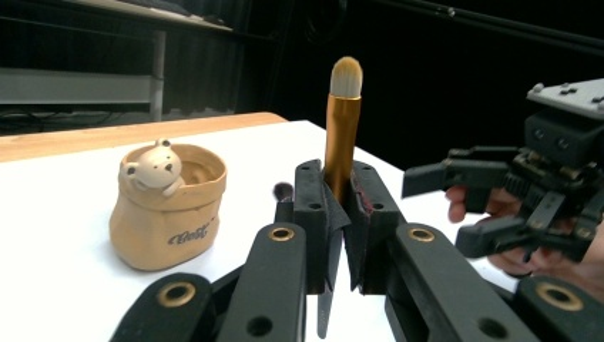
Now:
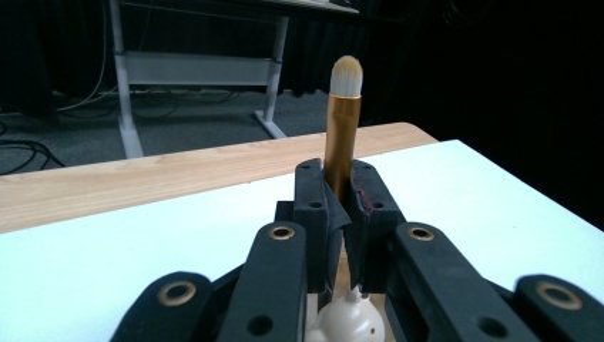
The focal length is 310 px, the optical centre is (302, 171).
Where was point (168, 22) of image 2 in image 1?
[20, 34]
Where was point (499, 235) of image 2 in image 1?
hidden
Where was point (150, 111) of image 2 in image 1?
hidden
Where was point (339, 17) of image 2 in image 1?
[217, 33]
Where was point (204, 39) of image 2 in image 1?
[70, 54]
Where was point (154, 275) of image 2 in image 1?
[15, 209]
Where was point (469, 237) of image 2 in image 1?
hidden
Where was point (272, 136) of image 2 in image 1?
hidden
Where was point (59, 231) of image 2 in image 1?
out of view
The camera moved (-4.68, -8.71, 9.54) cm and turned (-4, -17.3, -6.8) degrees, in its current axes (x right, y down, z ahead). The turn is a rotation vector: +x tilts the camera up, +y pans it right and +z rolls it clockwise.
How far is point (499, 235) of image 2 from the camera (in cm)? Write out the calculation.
Match in image 1: hidden, so can't triangulate
Estimated depth ≈ 34.5 cm
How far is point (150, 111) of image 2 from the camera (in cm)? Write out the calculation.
Match in image 1: hidden, so can't triangulate
Estimated depth ≈ 170.5 cm
